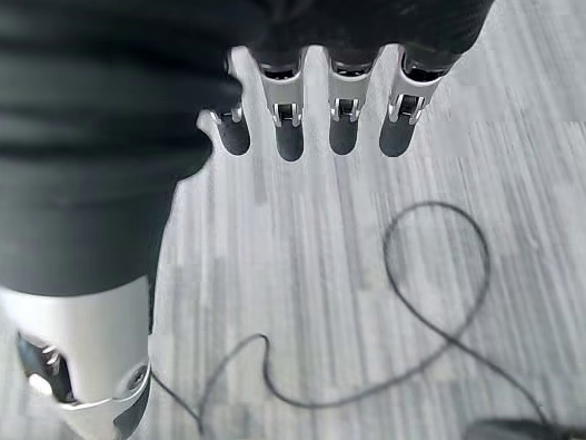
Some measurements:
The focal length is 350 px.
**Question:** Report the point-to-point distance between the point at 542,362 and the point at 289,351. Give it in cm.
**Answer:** 38

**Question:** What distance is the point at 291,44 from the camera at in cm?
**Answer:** 8

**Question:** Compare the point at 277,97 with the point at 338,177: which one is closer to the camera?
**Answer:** point at 277,97

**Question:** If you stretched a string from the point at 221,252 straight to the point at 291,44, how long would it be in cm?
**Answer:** 67

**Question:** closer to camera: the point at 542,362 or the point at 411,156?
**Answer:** point at 542,362

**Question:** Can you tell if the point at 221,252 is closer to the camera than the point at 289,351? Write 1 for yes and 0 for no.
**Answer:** 0

